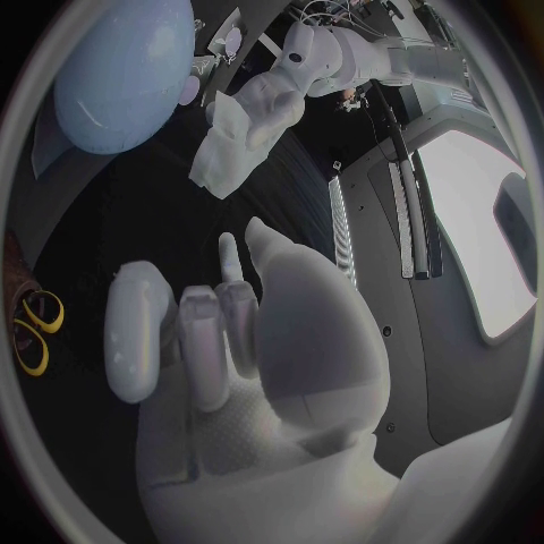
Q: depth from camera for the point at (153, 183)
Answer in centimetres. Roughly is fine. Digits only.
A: 55
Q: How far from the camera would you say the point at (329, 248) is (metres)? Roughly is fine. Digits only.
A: 1.76
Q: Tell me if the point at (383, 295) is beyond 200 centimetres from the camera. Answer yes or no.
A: no
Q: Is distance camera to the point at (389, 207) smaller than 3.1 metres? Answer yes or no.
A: yes
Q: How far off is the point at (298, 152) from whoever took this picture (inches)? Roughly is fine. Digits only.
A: 77
